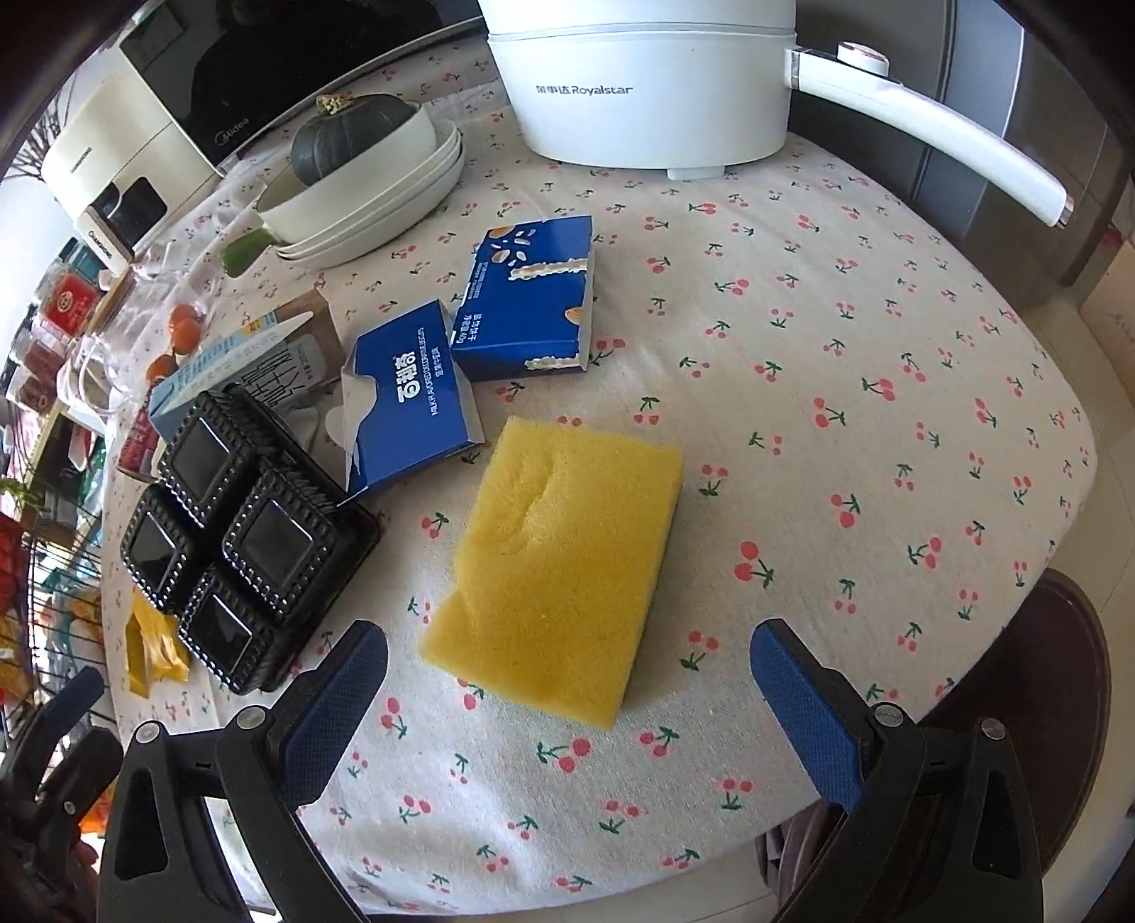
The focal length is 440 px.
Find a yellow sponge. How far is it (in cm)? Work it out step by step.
Location: (560, 569)
Opposite edges: (511, 701), (595, 429)
Span in the image = sqrt((595 - 511)^2 + (701 - 429)^2) = 285 px
Physical span: about 8.6 cm
Depth = focal length * physical span / span in the image = 440 * 8.6 / 285 = 13.3 cm
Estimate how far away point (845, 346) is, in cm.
16.4
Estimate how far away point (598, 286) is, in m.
0.202
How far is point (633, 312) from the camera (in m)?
0.191
